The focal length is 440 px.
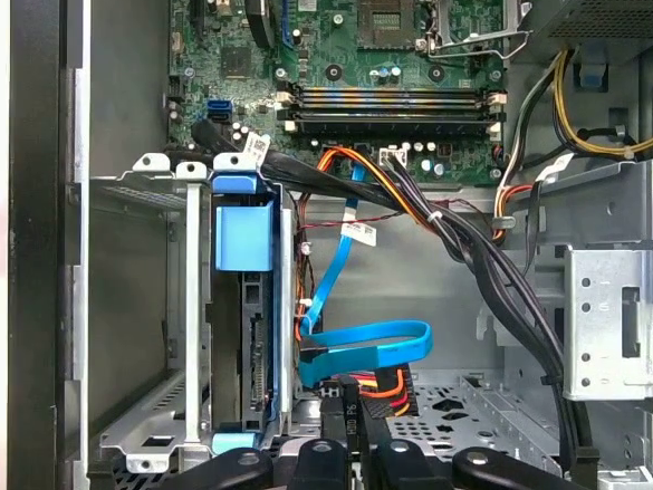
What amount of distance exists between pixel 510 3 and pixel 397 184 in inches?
6.10

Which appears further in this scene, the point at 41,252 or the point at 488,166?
the point at 488,166

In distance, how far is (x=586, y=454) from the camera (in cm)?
16.9

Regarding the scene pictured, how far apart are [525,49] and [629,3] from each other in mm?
67

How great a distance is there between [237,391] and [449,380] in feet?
0.659

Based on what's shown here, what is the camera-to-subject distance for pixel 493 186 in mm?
329

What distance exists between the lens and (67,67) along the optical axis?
0.168 meters

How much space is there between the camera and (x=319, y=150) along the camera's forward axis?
31.8 centimetres

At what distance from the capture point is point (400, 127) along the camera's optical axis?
0.987ft

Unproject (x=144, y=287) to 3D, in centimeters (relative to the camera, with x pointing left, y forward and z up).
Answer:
(11.8, 28.7, -2.8)

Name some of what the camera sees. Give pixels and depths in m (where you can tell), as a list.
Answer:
- green motherboard [394, 75]: 0.315 m
- flat blue data cable [372, 337]
- disk [243, 242]: 0.181 m

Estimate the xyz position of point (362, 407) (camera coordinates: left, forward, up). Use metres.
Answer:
(-0.012, 0.148, -0.055)

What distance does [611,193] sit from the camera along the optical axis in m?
0.204

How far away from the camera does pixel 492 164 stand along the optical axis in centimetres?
32.4

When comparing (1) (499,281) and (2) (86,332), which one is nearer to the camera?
(2) (86,332)

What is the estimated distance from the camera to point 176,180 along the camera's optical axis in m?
0.194

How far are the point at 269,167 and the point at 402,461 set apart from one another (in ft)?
0.606

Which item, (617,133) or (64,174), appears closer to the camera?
(64,174)
